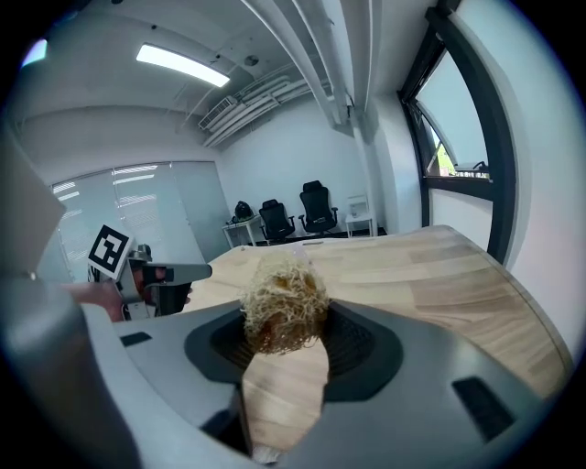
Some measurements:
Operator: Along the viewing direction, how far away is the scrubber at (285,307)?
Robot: Seen from the camera, the scrubber at (285,307) lies at a depth of 0.07m.
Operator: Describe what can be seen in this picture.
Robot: A gripper holds a tangled, straw-coloured, fibrous clump over a light wooden table in a white room with black office chairs, a window and a glass wall.
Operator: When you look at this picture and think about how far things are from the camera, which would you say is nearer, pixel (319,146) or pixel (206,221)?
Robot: Between pixel (319,146) and pixel (206,221), the one more in the foreground is pixel (319,146).
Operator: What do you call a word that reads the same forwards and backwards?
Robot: It is called a palindrome.
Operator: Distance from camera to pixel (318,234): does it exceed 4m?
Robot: no
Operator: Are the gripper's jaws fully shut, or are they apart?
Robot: Partly open, around an object
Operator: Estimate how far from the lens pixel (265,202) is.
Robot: Relative to the camera, pixel (265,202) sits at a depth of 2.81m.
